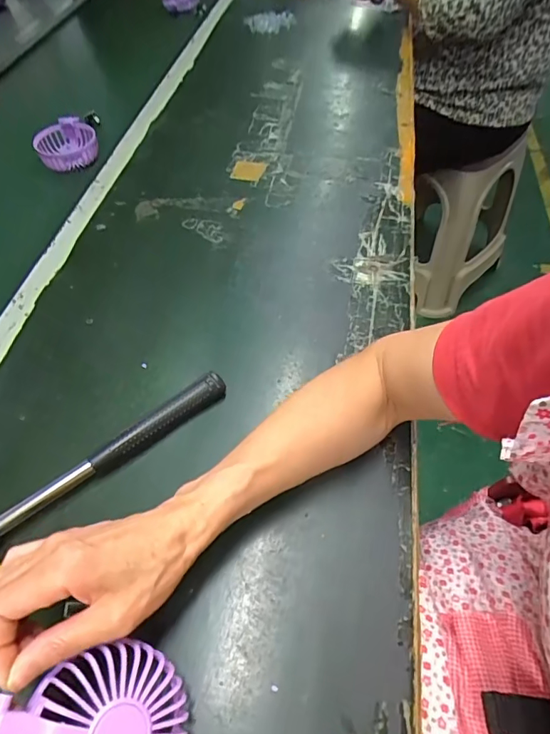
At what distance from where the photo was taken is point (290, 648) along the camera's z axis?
321mm

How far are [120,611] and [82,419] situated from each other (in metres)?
0.204

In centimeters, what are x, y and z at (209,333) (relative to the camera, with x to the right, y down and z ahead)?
(-6.6, -3.4, 48.1)

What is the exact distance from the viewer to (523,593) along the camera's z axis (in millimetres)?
368

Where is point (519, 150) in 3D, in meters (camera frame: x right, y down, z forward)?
(0.584, -0.516, 1.127)

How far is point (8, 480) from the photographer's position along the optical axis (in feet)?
1.271

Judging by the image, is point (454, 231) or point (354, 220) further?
point (454, 231)

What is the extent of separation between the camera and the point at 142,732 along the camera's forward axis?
256 mm

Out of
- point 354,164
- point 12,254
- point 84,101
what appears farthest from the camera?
point 84,101

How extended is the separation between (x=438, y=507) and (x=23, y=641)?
98.6 centimetres

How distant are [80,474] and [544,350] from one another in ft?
1.099

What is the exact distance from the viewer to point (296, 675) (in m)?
0.312

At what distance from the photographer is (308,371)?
460 mm

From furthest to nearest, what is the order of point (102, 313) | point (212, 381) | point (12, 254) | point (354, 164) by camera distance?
point (12, 254), point (354, 164), point (102, 313), point (212, 381)

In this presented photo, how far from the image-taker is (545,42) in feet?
2.986

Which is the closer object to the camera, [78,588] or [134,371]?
[78,588]

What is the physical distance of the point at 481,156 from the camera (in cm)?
109.7

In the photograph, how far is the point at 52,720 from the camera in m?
0.242

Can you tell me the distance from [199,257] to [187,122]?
33.8 centimetres

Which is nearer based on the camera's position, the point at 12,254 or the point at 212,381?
the point at 212,381

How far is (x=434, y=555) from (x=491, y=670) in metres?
0.097

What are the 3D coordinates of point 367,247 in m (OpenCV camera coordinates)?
(0.112, -0.143, 0.568)

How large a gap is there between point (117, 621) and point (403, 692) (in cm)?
18.9
